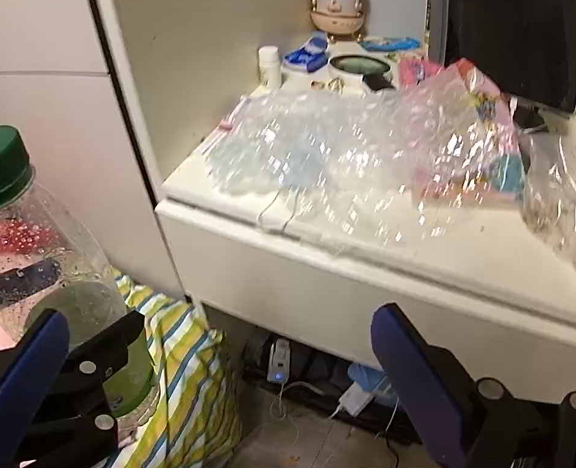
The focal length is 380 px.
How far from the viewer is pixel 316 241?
0.36 meters

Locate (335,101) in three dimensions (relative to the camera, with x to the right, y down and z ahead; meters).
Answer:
(0.060, -0.152, 0.415)

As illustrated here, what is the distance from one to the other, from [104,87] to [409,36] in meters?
0.64

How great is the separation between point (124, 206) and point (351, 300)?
0.40 metres

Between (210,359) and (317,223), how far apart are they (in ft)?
1.37

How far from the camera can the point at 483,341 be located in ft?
1.09

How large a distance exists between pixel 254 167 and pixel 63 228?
261mm

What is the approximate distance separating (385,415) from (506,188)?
61.2cm

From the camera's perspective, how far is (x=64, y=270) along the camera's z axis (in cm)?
12.9

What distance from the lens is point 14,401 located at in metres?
0.07

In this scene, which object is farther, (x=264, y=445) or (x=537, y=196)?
(x=264, y=445)

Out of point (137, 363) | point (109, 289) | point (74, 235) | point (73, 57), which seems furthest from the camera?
point (73, 57)

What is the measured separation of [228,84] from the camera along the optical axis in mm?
473

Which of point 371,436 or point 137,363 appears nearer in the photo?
point 137,363

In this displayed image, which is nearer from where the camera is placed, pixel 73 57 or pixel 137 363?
pixel 137 363

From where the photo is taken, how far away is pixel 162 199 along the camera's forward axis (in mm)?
416

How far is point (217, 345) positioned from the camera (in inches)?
26.77

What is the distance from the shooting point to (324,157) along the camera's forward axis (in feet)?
1.28

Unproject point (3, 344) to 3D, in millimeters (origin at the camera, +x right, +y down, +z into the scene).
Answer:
(-436, 188, 444)

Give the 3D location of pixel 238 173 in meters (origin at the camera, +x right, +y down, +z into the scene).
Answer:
(-0.050, -0.062, 0.377)

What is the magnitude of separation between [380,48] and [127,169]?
0.53m

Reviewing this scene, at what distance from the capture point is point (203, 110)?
1.432 feet

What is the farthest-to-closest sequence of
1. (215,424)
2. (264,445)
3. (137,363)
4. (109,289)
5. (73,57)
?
(264,445), (215,424), (73,57), (137,363), (109,289)
